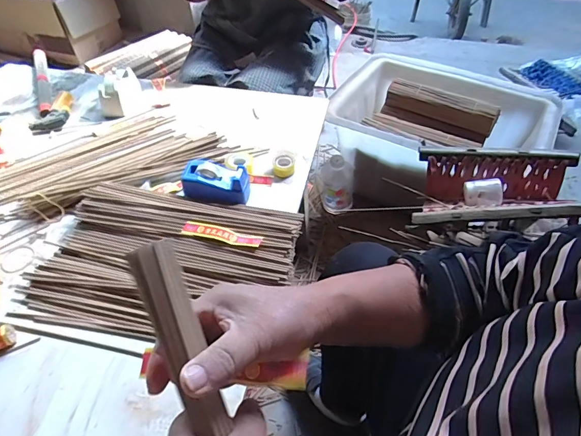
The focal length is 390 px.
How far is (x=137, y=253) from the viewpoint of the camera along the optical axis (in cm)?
23.3

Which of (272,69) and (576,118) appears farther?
(576,118)

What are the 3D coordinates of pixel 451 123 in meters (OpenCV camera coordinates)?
(0.457, -0.269, 1.084)

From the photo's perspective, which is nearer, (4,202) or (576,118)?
(4,202)

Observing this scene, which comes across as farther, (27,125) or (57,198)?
(27,125)

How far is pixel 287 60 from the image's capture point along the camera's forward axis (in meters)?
0.995

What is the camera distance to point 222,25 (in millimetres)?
1052

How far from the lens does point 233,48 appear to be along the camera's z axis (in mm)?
1049

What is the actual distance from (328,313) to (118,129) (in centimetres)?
67.1

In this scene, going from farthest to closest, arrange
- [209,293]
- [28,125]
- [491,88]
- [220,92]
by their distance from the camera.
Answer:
[491,88] → [220,92] → [28,125] → [209,293]

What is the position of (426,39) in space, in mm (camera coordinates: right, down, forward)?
(707, -928, 1985)

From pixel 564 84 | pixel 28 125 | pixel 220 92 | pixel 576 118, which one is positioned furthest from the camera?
pixel 576 118

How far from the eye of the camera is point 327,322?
0.275 meters

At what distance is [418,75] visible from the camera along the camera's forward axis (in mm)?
1181

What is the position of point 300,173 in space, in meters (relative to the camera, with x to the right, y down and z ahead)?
(0.019, -0.080, 0.698)

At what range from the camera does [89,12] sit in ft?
5.919

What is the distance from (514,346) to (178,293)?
0.708 ft

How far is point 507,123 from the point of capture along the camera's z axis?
1053mm

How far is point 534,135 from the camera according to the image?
3.325 feet

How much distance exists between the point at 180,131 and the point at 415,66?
79.7cm

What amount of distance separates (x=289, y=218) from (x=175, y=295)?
358 mm

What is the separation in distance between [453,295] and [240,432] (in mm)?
199

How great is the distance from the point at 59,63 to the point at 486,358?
2161 mm
